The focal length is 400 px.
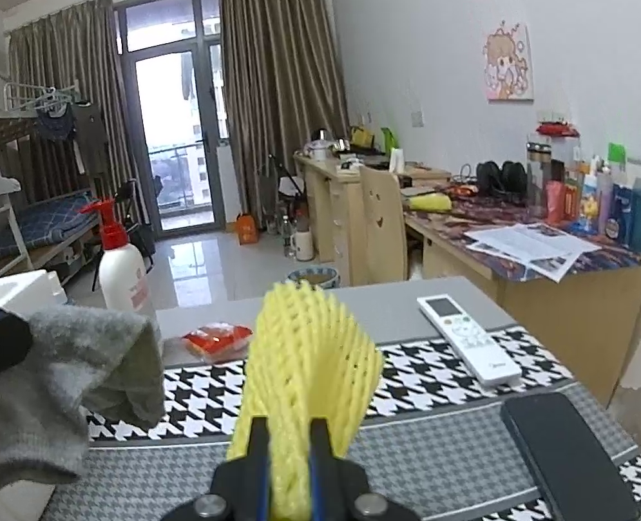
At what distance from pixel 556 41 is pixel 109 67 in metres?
3.695

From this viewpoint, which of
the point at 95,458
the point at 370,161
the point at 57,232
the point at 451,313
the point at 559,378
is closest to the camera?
the point at 95,458

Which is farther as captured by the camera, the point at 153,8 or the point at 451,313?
the point at 153,8

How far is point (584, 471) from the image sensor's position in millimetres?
225

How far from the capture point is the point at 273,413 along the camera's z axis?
0.112 meters

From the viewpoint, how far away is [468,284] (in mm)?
589

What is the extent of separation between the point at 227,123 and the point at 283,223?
4.010ft

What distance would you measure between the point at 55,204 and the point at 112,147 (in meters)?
0.788

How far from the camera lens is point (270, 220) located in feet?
12.054

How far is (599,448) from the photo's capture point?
242 mm

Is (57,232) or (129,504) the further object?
(57,232)

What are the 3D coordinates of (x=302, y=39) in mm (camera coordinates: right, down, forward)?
(-128, -2170, 3419)

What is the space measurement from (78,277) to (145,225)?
2.466ft

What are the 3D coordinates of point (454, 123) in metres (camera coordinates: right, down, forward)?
(0.650, -0.680, 1.772)

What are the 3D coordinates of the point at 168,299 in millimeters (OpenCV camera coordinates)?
(-996, 239, 2457)

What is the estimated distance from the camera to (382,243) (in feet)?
4.088

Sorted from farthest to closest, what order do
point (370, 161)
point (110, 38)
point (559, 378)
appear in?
point (110, 38), point (370, 161), point (559, 378)

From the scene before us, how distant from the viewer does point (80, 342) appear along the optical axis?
0.124m

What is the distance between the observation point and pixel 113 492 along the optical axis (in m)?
0.245

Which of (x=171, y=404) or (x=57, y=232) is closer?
(x=171, y=404)

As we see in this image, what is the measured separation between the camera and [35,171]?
10.655 ft

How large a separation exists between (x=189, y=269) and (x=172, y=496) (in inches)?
112.75

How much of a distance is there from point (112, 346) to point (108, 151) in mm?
3957
